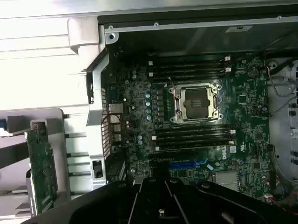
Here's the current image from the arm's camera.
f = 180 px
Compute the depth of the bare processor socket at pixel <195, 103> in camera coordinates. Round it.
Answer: It's about 35 centimeters away.
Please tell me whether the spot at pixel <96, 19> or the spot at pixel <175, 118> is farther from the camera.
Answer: Probably the spot at pixel <175, 118>.
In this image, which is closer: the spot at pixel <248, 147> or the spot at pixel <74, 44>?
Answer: The spot at pixel <74, 44> is the nearer one.
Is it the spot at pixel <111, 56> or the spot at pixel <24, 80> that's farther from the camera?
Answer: The spot at pixel <24, 80>, I'd say.
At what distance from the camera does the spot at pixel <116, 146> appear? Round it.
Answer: I'd say 34 centimeters.
